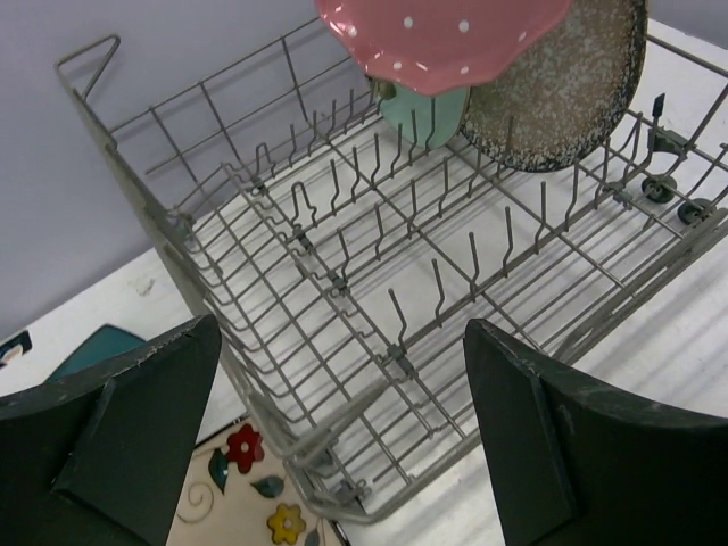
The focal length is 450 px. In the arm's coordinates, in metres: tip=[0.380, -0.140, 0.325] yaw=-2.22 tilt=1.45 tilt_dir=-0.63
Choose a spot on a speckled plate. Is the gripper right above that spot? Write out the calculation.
Speckled plate: pixel (567, 91)
Spot straight below the gripper: (371, 403)
Gap right in the picture ≈ 0.180 m
Gap up in the picture ≈ 0.304 m
Picture right, in the arm's axes = (cos(yaw), sin(yaw)) = (cos(-2.22), sin(-2.22)) = (-0.605, -0.797)
Picture up, in the arm's axes = (-sin(yaw), cos(yaw)) = (0.797, -0.605)
Move = gap right · picture right + gap up · picture up = 0.180 · (-0.605, -0.797) + 0.304 · (0.797, -0.605) = (0.133, -0.327) m
New position = tip + move = (0.380, -0.140) + (0.133, -0.327) = (0.513, -0.467) m
Distance to move = √(0.133² + (-0.327)²) = 0.353 m
Lined up (within 0.02 m)? 0.353 ≥ 0.02, so no
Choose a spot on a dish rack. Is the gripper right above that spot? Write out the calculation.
Dish rack: pixel (342, 245)
Spot straight below the gripper: (371, 403)
Gap right in the picture ≈ -0.051 m
Gap up in the picture ≈ 0.233 m
Picture right, in the arm's axes = (cos(yaw), sin(yaw)) = (cos(-2.22), sin(-2.22)) = (-0.605, -0.797)
Picture up, in the arm's axes = (-sin(yaw), cos(yaw)) = (0.797, -0.605)
Move = gap right · picture right + gap up · picture up = -0.051 · (-0.605, -0.797) + 0.233 · (0.797, -0.605) = (0.217, -0.100) m
New position = tip + move = (0.380, -0.140) + (0.217, -0.100) = (0.597, -0.240) m
Distance to move = √(0.217² + (-0.100)²) = 0.239 m
Lined up (within 0.02 m)? 0.239 ≥ 0.02, so no
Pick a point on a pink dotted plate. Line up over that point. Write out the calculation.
Pink dotted plate: pixel (436, 46)
Spot straight below the gripper: (371, 403)
Gap right in the picture ≈ 0.053 m
Gap up in the picture ≈ 0.240 m
Picture right, in the arm's axes = (cos(yaw), sin(yaw)) = (cos(-2.22), sin(-2.22)) = (-0.605, -0.797)
Picture up, in the arm's axes = (-sin(yaw), cos(yaw)) = (0.797, -0.605)
Move = gap right · picture right + gap up · picture up = 0.053 · (-0.605, -0.797) + 0.240 · (0.797, -0.605) = (0.159, -0.187) m
New position = tip + move = (0.380, -0.140) + (0.159, -0.187) = (0.539, -0.327) m
Distance to move = √(0.159² + (-0.187)²) = 0.245 m
Lined up before the move (within 0.02 m)? 0.245 ≥ 0.02, so no
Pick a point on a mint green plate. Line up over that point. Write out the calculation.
Mint green plate: pixel (451, 105)
Spot straight below the gripper: (371, 403)
Gap right in the picture ≈ 0.077 m
Gap up in the picture ≈ 0.343 m
Picture right, in the arm's axes = (cos(yaw), sin(yaw)) = (cos(-2.22), sin(-2.22)) = (-0.605, -0.797)
Picture up, in the arm's axes = (-sin(yaw), cos(yaw)) = (0.797, -0.605)
Move = gap right · picture right + gap up · picture up = 0.077 · (-0.605, -0.797) + 0.343 · (0.797, -0.605) = (0.227, -0.269) m
New position = tip + move = (0.380, -0.140) + (0.227, -0.269) = (0.607, -0.409) m
Distance to move = √(0.227² + (-0.269)²) = 0.352 m
Lined up before the move (within 0.02 m)? 0.352 ≥ 0.02, so no
